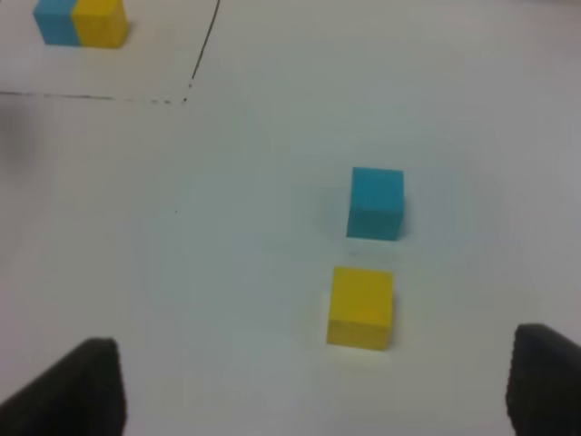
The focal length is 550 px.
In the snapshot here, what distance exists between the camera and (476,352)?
36.9 cm

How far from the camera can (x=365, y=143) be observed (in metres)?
0.495

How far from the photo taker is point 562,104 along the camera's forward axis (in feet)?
1.730

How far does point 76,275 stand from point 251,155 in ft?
0.572

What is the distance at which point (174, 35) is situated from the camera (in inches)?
23.53

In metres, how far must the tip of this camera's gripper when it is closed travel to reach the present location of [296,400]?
0.243

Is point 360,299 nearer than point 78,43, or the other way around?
point 360,299

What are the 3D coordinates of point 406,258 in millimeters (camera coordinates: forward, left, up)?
(417, -86, -30)

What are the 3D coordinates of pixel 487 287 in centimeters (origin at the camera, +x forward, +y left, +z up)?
(40.1, -14.0, -4.9)

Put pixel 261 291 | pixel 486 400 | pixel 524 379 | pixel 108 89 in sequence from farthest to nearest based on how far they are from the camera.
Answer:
1. pixel 108 89
2. pixel 261 291
3. pixel 486 400
4. pixel 524 379

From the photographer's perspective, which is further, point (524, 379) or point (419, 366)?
point (419, 366)

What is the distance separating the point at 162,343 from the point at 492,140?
1.088ft

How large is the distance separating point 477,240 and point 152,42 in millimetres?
391

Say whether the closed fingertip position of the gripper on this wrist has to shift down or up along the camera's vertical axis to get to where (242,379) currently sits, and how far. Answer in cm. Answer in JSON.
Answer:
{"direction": "down", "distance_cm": 7.3}

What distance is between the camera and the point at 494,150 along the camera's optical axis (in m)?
0.489

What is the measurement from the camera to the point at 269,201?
453 mm

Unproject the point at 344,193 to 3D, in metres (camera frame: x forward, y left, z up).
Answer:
(0.458, -0.043, 0.021)

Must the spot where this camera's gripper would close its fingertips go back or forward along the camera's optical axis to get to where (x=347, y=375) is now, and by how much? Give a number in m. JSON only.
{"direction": "forward", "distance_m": 0.239}

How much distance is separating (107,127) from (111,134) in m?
0.011

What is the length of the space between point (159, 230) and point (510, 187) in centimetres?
28.8

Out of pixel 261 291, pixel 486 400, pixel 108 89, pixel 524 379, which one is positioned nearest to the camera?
pixel 524 379

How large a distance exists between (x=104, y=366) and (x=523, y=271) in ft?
1.196

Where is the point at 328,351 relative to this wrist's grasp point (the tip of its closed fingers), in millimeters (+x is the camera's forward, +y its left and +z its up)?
(249, -21, -59)

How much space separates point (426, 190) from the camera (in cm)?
46.0

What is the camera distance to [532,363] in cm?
10.8

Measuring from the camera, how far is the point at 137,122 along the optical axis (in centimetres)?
51.2

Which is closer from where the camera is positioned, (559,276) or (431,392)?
(431,392)
